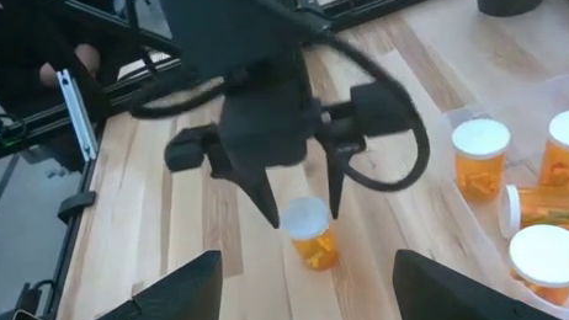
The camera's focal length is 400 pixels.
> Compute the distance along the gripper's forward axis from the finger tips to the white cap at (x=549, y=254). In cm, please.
13.7 centimetres
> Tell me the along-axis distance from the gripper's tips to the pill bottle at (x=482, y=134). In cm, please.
24.5 centimetres
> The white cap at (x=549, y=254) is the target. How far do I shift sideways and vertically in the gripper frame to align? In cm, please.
17.3 centimetres to the right and 7.2 centimetres down
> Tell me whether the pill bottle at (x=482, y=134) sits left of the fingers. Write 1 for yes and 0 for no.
0
